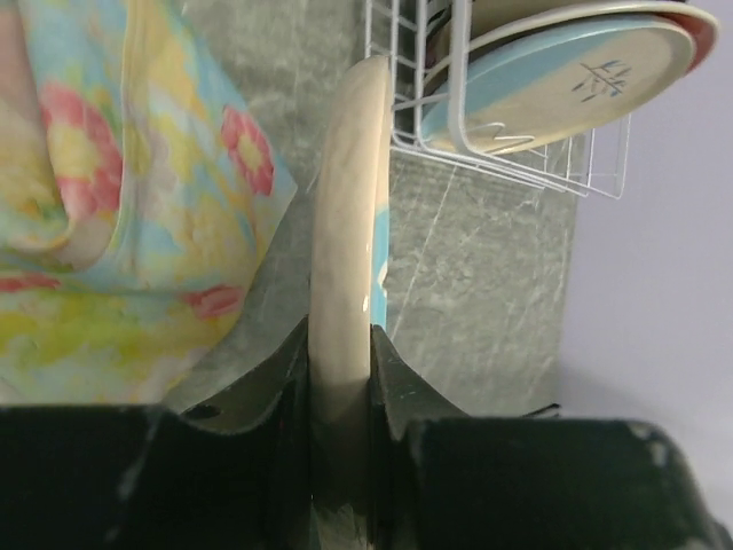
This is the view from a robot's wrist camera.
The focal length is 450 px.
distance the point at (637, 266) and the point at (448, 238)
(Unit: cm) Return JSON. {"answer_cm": 45.0}
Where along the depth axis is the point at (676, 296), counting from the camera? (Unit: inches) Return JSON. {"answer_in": 28.0}
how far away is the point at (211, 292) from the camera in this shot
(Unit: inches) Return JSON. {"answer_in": 8.8}
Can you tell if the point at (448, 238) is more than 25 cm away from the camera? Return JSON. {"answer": true}
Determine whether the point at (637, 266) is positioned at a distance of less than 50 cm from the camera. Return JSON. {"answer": false}
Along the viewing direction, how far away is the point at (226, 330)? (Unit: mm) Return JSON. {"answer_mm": 241}
